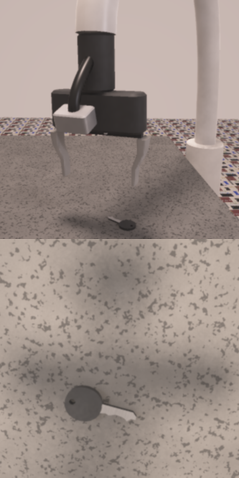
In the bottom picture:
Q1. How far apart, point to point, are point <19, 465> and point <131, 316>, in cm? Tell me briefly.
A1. The estimated distance from point <131, 316> to point <19, 465> is 13.3 centimeters.

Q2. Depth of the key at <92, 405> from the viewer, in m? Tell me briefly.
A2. The camera is separated from the key at <92, 405> by 0.167 meters.

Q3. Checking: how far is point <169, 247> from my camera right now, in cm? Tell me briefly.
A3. In camera coordinates, point <169, 247> has a depth of 13.9 centimeters.

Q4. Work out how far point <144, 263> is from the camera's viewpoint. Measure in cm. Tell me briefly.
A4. Point <144, 263> is at a depth of 14.3 centimeters.

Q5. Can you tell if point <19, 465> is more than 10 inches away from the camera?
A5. No.

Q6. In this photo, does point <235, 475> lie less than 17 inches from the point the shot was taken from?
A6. Yes.

